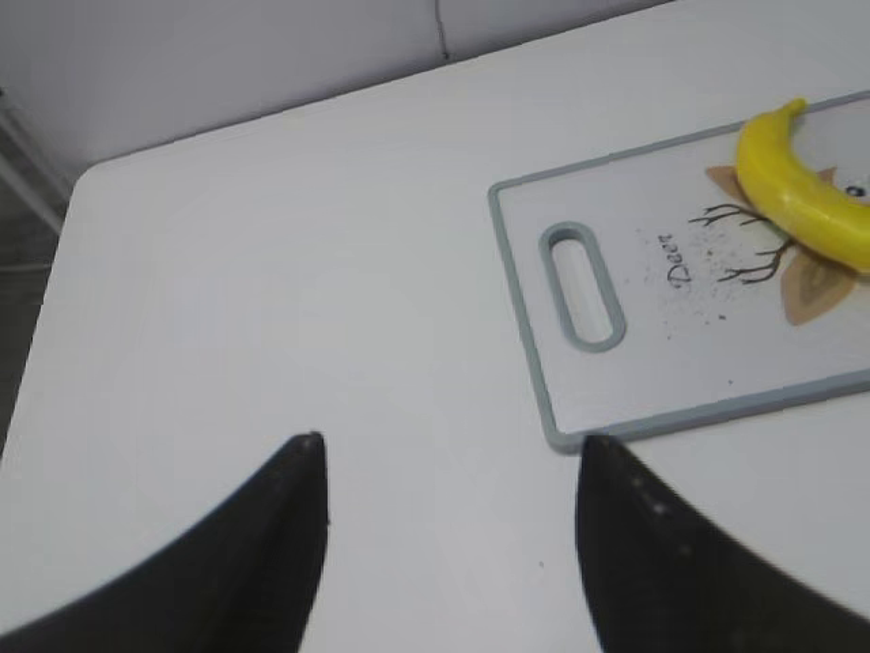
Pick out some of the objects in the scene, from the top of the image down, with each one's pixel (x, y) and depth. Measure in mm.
- yellow banana: [823, 218]; 411 mm
- white cutting board: [696, 347]; 414 mm

